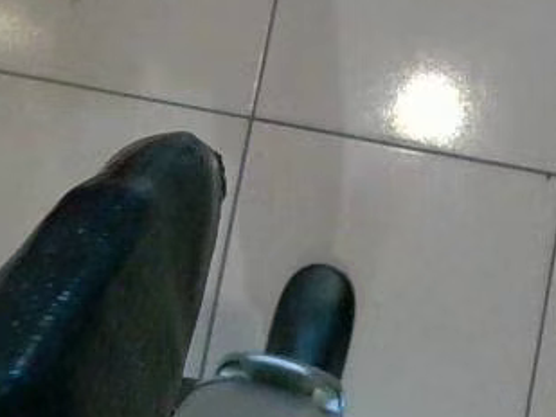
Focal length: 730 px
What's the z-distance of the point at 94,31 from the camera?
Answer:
66.9 cm.
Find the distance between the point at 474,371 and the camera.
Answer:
64.6 cm.
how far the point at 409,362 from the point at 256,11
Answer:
34.3 cm.
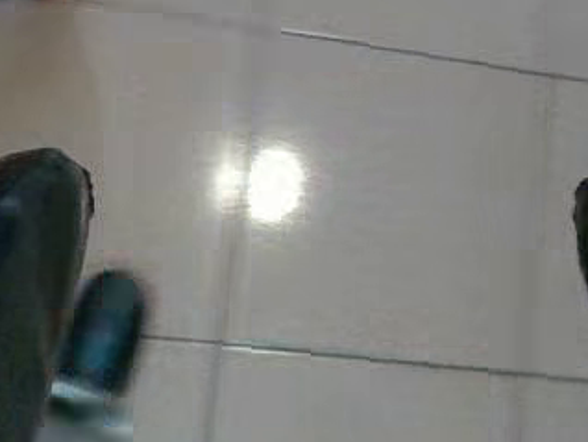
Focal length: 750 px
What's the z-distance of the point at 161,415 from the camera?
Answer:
65.9 cm.
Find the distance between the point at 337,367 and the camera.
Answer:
69.2 cm.
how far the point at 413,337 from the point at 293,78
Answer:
26.4 cm.
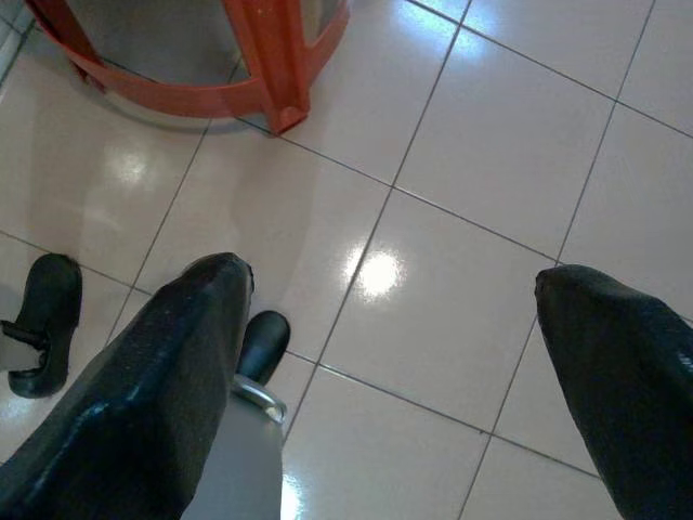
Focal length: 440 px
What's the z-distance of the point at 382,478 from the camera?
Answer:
65.3 cm.
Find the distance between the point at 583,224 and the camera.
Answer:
73.1 cm.
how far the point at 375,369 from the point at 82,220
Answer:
47.4 cm.
